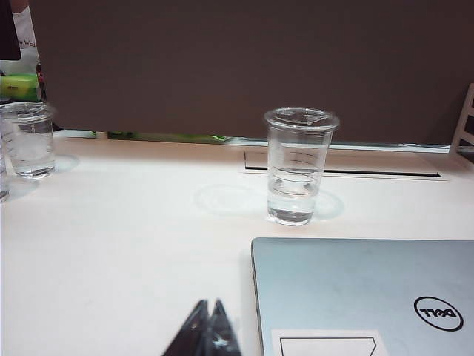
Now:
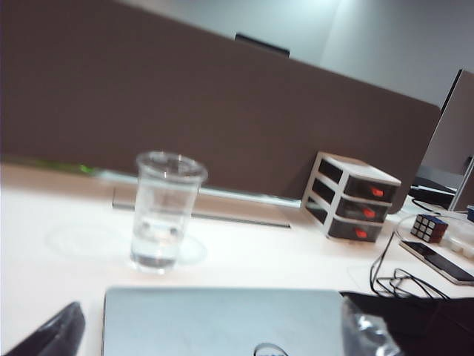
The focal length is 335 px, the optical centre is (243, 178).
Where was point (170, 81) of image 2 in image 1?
[287, 34]
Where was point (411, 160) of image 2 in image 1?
out of view
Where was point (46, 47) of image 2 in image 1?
[171, 27]
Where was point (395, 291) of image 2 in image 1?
out of view
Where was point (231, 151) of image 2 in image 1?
[359, 99]
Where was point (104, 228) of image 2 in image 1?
[242, 188]
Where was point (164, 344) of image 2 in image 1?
[313, 291]
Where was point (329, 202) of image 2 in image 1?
out of view
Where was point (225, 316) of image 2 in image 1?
[374, 267]
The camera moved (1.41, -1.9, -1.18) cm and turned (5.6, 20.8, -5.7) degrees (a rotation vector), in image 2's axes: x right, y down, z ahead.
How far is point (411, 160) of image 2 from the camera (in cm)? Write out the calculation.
In image 1: out of view, so can't triangulate
Depth ≈ 91.3 cm
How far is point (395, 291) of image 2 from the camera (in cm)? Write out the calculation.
In image 1: out of view, so can't triangulate
Depth ≈ 59.1 cm
